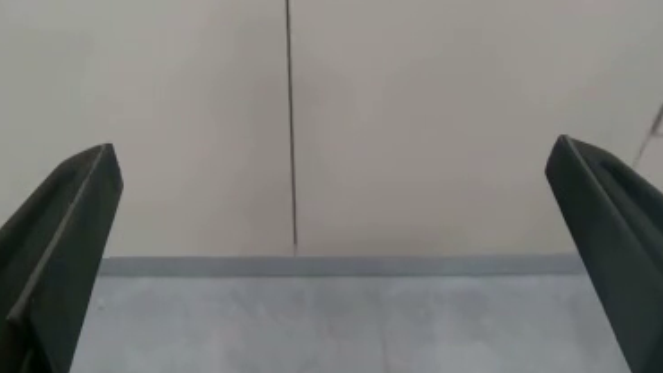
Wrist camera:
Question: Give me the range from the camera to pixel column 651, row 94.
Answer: ~58.1 cm

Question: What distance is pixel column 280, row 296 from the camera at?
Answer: ~78.4 cm

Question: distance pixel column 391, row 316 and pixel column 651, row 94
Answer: ~39.5 cm

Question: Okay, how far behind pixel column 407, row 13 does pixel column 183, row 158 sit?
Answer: ~9.2 cm

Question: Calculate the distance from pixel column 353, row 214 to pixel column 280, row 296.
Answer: ~19.1 cm

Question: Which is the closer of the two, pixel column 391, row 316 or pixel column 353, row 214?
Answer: Pixel column 353, row 214

